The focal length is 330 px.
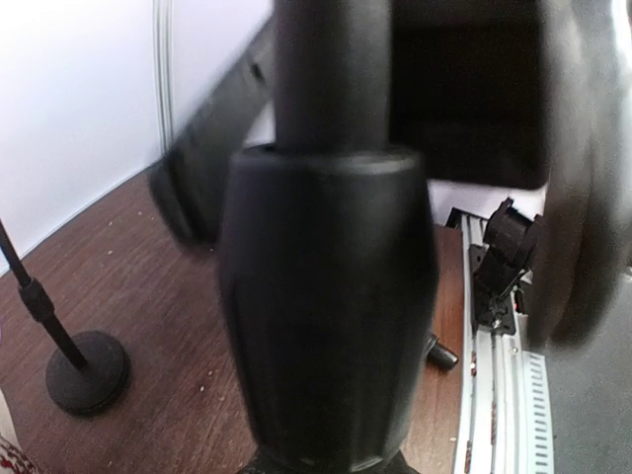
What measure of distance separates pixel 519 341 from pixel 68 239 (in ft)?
2.443

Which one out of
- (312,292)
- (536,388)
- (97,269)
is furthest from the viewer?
(97,269)

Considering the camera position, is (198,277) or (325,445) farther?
(198,277)

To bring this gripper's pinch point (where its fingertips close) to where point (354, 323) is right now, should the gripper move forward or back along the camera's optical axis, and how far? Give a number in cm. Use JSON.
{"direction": "back", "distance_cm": 4.8}

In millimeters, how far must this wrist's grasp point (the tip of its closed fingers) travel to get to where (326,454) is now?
38

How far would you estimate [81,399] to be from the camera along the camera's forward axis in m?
0.258

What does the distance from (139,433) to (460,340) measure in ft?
1.308

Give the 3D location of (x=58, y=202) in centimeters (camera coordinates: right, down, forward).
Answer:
(-51.3, -8.5, 49.7)

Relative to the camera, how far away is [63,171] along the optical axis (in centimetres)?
49.3

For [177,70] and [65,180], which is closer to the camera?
[65,180]

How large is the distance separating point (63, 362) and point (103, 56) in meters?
0.573

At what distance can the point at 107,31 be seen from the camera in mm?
469

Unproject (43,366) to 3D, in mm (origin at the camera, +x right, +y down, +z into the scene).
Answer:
(-341, 146, 286)

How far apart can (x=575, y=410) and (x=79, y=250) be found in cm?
77.5

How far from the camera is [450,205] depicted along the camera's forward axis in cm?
65.8

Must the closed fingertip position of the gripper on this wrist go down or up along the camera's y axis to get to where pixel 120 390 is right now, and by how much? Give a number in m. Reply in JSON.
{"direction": "down", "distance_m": 0.102}

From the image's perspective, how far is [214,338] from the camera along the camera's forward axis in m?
0.370

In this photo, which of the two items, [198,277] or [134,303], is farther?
[198,277]

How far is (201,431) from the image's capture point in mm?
278

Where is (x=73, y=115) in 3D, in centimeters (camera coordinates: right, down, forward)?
(-47.8, -25.1, 47.5)

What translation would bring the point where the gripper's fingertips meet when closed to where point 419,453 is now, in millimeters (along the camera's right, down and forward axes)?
(95, 156, 190)

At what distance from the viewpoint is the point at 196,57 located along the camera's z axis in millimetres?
639

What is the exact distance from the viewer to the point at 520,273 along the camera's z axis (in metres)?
0.421

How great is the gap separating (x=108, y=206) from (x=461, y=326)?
655 mm

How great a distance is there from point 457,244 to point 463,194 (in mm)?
127

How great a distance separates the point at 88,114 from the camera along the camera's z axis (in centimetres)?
51.0

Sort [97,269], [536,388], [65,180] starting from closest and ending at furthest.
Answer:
[536,388]
[97,269]
[65,180]
